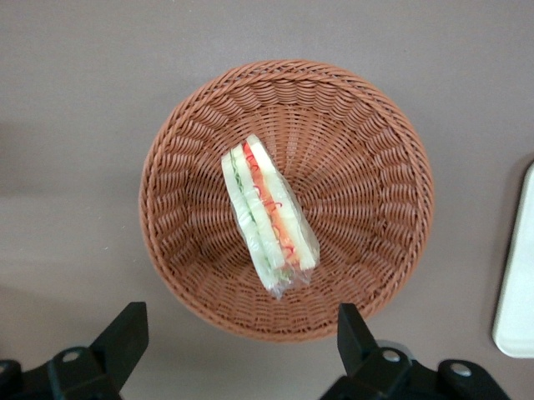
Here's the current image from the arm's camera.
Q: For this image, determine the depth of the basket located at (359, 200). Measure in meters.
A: Roughly 0.359m from the viewpoint.
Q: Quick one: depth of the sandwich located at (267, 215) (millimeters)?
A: Close to 274mm.
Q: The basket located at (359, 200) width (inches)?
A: roughly 11.3in
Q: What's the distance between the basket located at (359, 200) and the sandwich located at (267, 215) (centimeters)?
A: Close to 13.2cm.
